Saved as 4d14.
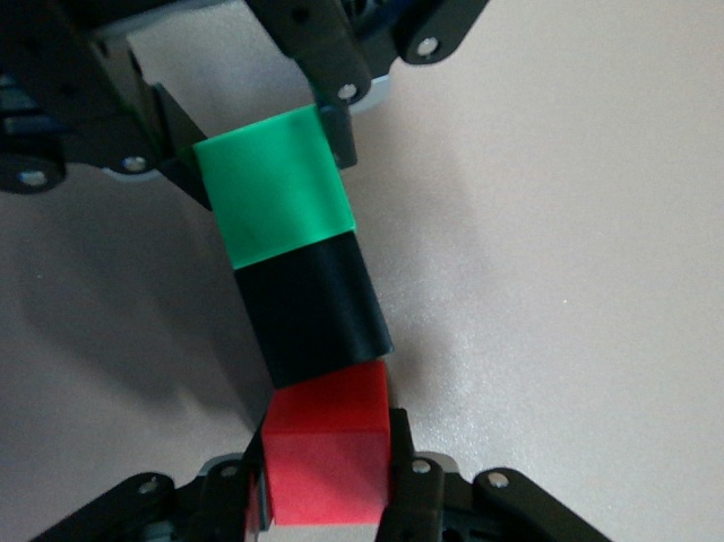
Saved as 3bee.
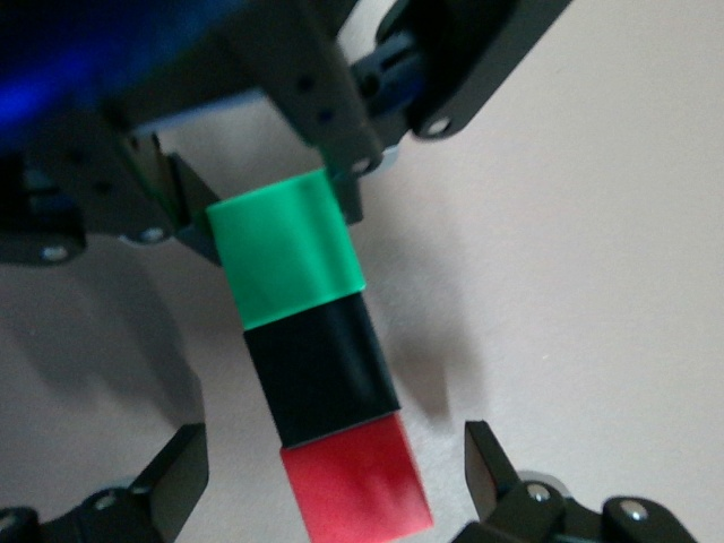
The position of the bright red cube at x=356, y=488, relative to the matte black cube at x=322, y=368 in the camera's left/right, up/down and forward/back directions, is 1 cm to the right, 4 cm down and 0 cm forward.
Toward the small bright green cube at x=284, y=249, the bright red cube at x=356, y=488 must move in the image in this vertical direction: up.
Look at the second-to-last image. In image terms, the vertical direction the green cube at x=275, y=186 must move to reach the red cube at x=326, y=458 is down.
